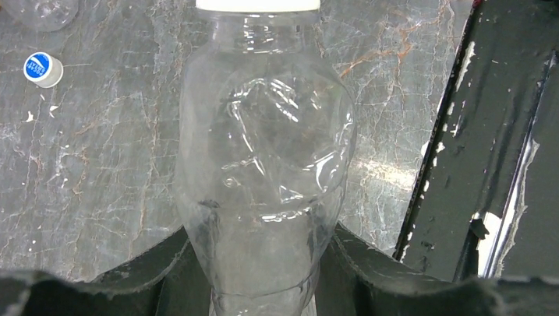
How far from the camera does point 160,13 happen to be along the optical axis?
0.321 meters

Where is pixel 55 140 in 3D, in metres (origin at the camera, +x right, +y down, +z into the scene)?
(-0.208, -0.016, 0.305)

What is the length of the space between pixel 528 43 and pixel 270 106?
296mm

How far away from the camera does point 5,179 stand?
0.303 metres

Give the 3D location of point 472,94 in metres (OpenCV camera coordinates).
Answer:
(0.155, -0.051, 0.276)

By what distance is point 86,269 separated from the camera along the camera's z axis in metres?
0.278

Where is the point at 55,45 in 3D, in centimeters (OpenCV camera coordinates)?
(-22.1, -11.1, 32.6)

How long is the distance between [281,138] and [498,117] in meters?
0.258

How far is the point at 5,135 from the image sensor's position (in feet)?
1.024

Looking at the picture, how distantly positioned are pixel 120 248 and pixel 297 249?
246 mm

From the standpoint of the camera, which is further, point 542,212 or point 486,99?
point 486,99

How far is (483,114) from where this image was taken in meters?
0.272

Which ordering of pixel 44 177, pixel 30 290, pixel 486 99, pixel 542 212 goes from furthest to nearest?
1. pixel 44 177
2. pixel 486 99
3. pixel 542 212
4. pixel 30 290

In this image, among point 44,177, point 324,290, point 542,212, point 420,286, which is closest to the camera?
point 420,286

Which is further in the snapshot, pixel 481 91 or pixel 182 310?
pixel 481 91

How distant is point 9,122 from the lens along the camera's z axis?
1.030 feet

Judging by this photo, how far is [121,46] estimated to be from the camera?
318 millimetres

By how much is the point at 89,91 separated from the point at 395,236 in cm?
30.0

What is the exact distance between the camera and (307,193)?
81 mm

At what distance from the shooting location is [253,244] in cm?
8.0

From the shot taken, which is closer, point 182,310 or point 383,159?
point 182,310

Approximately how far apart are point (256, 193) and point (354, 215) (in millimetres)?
203
